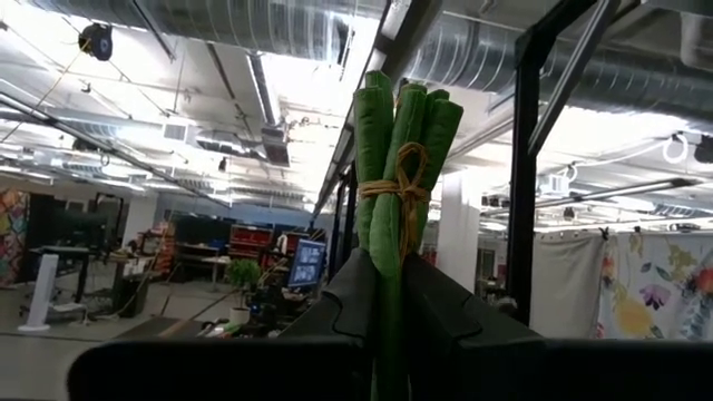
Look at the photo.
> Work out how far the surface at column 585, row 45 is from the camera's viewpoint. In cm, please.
Depth: 55.3 cm.
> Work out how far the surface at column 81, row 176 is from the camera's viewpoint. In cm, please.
Depth: 535.7 cm.
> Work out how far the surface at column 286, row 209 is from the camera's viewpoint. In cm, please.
Depth: 590.1 cm.
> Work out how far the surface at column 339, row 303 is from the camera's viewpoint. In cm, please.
Depth: 7.0 cm.
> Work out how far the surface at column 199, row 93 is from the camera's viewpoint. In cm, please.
Depth: 425.8 cm.
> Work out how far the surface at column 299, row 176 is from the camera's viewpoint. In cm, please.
Depth: 578.4 cm.
